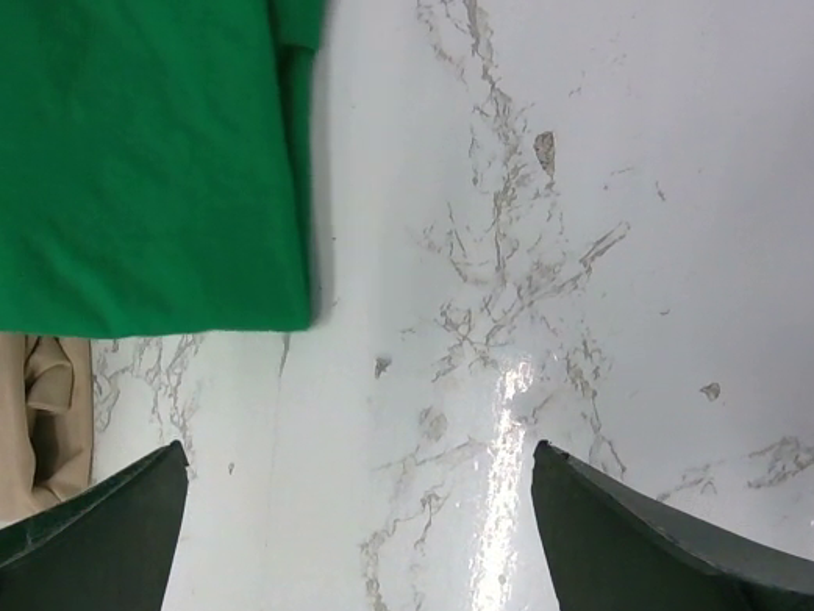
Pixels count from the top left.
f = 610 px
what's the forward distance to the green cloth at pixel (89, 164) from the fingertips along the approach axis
146 millimeters.
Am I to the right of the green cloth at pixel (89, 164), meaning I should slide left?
Yes.
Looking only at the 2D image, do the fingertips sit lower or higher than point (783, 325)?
Lower.
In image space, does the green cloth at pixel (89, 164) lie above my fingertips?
Yes.
